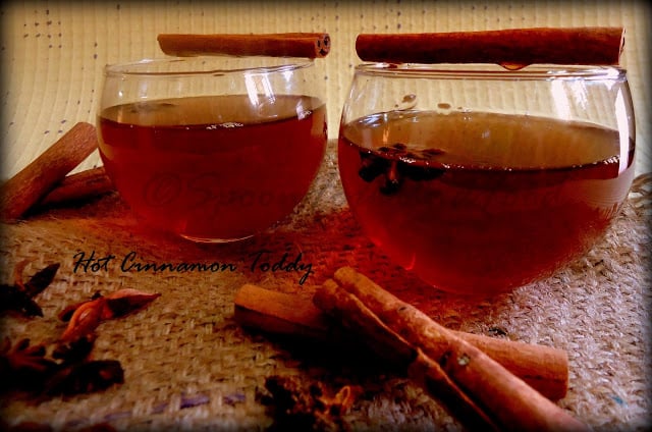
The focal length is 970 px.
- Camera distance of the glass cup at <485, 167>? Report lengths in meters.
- ~0.251 m
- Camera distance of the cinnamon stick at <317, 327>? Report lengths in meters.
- ~0.252 m
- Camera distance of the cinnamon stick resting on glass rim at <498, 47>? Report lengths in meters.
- ~0.261 m
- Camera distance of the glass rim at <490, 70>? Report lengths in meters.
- ~0.249 m
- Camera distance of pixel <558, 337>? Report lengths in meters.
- ~0.265 m
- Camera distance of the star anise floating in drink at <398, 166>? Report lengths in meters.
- ~0.257 m
